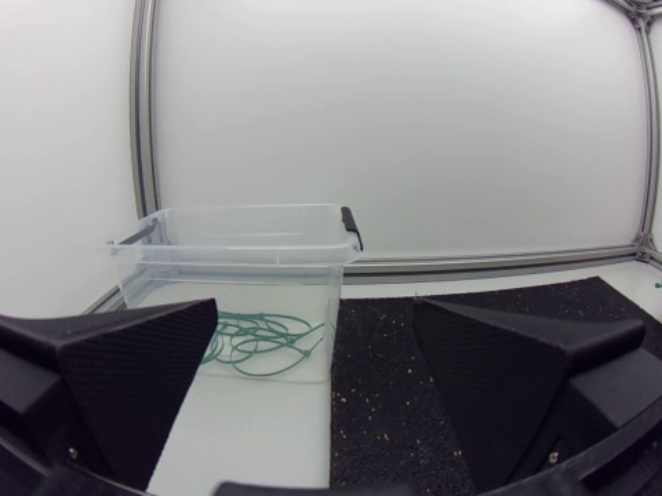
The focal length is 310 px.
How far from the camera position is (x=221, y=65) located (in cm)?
50.2

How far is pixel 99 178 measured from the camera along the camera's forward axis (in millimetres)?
416

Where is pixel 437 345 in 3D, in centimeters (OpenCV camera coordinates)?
(3.4, 3.1, 9.1)

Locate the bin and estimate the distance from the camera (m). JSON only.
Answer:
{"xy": [237, 255], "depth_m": 0.262}

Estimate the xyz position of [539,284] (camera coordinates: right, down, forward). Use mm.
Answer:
(440, 84, 550)

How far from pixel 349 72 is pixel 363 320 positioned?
0.434m

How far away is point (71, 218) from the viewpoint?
350 mm

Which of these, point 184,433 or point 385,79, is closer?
point 184,433

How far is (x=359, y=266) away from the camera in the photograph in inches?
23.15

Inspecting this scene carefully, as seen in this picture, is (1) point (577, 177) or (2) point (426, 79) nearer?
(2) point (426, 79)

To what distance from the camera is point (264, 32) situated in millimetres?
481

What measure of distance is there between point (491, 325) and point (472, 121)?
0.599m

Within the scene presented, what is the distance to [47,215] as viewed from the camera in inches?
11.76

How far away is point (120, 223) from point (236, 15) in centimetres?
46.3

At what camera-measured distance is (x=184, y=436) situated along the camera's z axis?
0.246 meters

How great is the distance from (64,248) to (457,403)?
500mm

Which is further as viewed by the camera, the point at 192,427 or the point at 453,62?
the point at 453,62

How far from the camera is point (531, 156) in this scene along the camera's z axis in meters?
0.562
